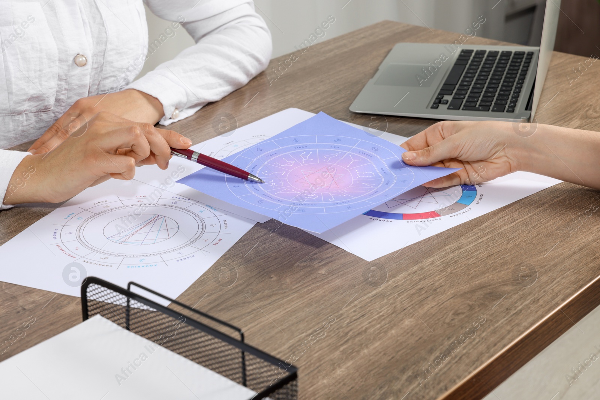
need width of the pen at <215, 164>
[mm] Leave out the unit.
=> 11
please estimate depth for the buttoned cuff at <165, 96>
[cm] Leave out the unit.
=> 101.5
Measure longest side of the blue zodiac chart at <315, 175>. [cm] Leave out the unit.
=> 29.4
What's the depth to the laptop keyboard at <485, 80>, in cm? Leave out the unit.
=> 106.3
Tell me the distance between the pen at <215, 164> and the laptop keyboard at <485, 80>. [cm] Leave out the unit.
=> 44.1
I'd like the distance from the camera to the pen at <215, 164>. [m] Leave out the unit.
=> 0.827
